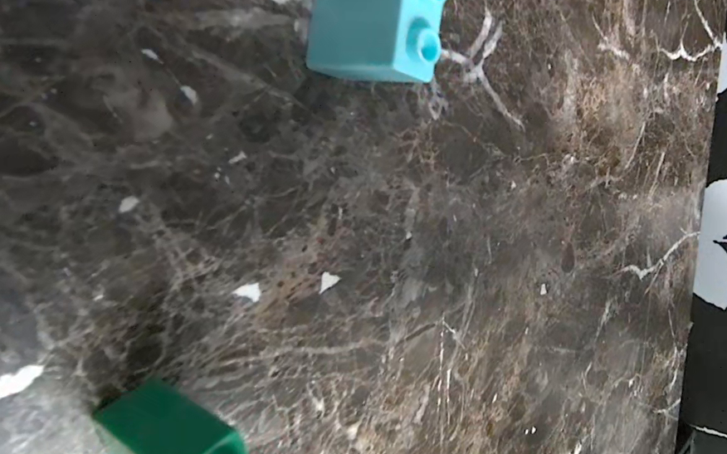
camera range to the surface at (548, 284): 30.2 cm
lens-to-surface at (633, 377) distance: 42.3 cm
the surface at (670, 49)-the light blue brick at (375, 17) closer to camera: The light blue brick at (375, 17)
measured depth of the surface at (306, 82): 18.2 cm
